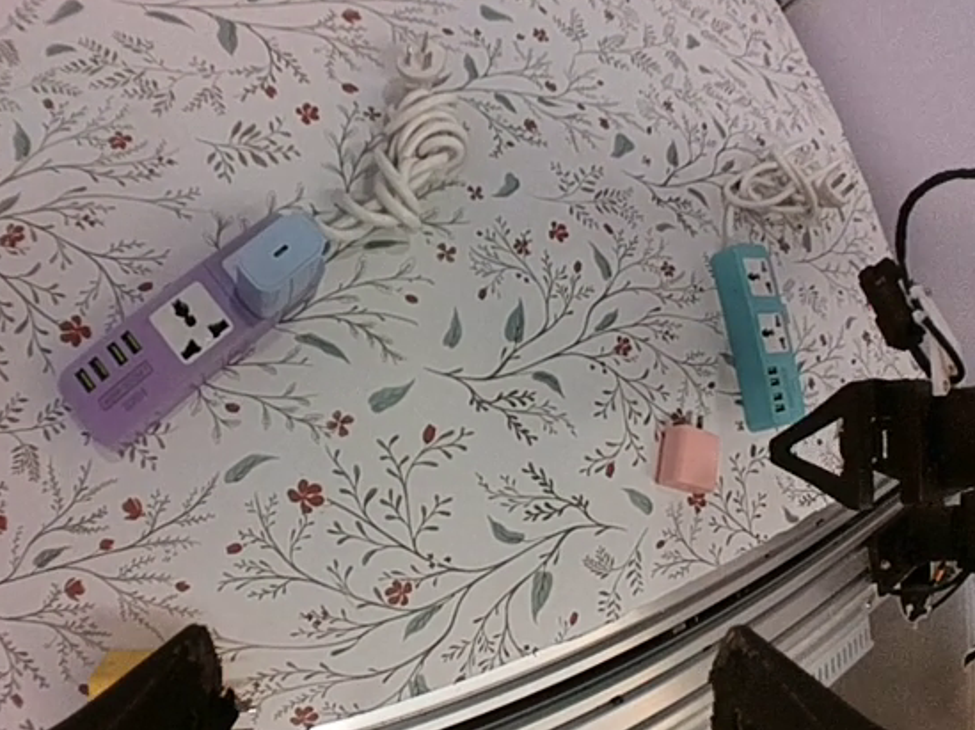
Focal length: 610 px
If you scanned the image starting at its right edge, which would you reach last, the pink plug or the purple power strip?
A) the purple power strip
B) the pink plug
A) the purple power strip
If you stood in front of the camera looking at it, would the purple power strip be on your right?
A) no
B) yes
B) yes
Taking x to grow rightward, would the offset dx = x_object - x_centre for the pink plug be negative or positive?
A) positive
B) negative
A) positive
